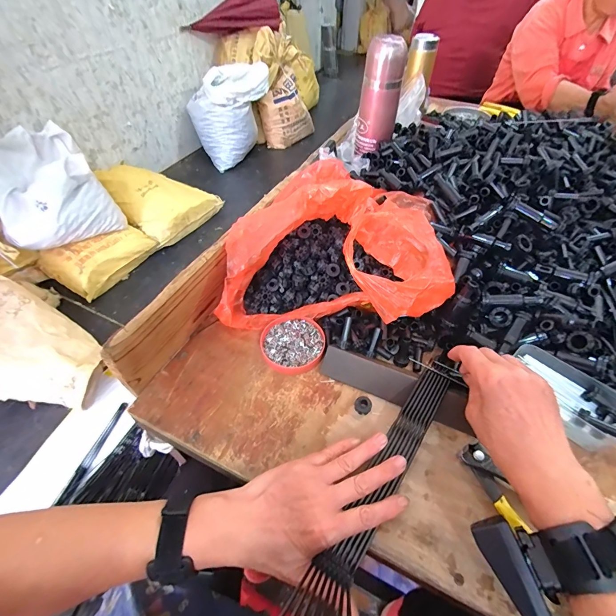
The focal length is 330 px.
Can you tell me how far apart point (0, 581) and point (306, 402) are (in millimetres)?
276

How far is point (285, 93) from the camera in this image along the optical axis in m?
2.328

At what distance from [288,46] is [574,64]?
1823 millimetres

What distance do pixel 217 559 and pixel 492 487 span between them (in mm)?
262

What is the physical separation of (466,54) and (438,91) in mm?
162

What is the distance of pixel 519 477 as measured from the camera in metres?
0.256

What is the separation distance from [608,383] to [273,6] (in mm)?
2833

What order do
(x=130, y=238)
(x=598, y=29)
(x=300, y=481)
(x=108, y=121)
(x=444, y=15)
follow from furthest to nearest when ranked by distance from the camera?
(x=108, y=121) → (x=130, y=238) → (x=444, y=15) → (x=598, y=29) → (x=300, y=481)

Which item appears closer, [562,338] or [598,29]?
[562,338]

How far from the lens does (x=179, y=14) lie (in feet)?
6.243

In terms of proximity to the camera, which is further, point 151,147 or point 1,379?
point 151,147

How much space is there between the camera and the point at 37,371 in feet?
3.765

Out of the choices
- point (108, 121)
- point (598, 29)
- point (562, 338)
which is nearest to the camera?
point (562, 338)

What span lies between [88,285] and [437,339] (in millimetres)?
1572

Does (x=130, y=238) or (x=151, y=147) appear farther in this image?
(x=151, y=147)

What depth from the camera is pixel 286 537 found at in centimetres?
28.3

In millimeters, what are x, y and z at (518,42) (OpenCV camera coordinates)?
(674, -852, 1070)

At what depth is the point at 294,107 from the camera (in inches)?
94.74

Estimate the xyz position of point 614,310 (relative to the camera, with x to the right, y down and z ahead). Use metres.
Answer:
(0.385, 0.003, 0.419)

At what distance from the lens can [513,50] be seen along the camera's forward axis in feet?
3.607

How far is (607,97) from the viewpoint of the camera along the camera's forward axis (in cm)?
85.8

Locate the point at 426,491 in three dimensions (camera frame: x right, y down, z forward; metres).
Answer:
(0.116, 0.181, 0.329)

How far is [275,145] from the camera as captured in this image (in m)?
2.574
